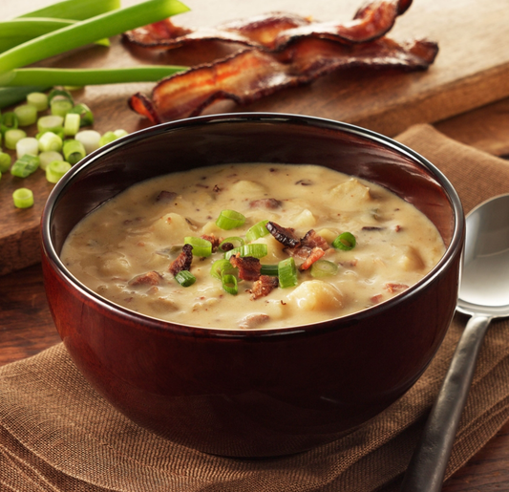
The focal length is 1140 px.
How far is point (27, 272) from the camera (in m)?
0.522
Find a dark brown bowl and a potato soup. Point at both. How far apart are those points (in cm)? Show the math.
Dark brown bowl: pixel (251, 363), depth ≈ 34.4 cm
Potato soup: pixel (253, 246), depth ≈ 41.4 cm
Difference across the image ≈ 3.5 cm
Depth difference = 41.4 - 34.4 = 7.0 cm
Distance = √(difference across the image² + depth difference²) = √(3.5² + 7.0²) = 7.8 cm
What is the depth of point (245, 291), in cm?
39.8
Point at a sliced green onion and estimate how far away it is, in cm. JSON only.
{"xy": [248, 250], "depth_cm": 41.4}
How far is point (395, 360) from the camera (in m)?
0.364
